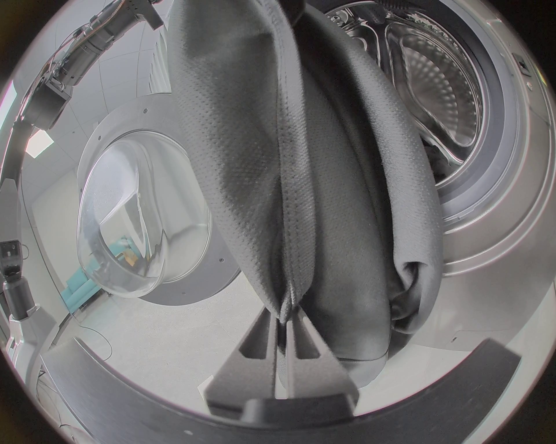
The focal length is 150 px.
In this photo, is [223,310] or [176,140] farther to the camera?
[223,310]

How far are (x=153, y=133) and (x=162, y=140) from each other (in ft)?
0.088

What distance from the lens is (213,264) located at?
26.7 cm

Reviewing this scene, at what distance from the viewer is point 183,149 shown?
8.13 inches

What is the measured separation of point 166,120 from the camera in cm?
18.7

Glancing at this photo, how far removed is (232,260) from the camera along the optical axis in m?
0.272

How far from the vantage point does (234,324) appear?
47.4cm

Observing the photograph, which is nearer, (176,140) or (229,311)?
(176,140)

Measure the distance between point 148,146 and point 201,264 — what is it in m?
0.236

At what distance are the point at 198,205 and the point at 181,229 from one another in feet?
0.174

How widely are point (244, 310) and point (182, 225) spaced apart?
0.450 metres

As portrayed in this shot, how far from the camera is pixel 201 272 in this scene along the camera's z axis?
0.880 feet

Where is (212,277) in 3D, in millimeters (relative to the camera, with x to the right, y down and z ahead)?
(-132, 114, 276)

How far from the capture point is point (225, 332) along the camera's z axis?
0.448 m

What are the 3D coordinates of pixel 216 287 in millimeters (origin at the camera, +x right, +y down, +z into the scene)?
(-130, 140, 286)

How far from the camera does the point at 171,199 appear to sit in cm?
22.1

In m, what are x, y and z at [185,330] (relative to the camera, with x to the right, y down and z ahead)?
(-0.409, 0.481, 0.499)

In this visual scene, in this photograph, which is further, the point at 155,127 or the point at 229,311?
the point at 229,311

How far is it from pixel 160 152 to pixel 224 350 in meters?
0.568

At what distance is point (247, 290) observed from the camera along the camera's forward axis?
24.88 inches

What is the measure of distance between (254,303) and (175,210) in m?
0.473
